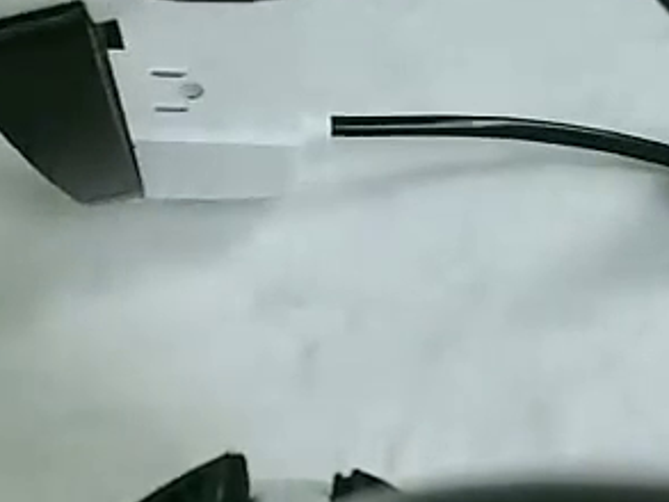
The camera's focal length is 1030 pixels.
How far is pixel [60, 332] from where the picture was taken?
10.1 inches
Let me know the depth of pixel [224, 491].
4.8 inches
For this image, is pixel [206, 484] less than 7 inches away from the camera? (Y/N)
Y
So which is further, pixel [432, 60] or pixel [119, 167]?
Pixel [432, 60]
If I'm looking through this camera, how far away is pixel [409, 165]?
11.0 inches
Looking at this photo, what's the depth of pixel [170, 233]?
10.7 inches
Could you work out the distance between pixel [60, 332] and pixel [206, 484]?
5.6 inches
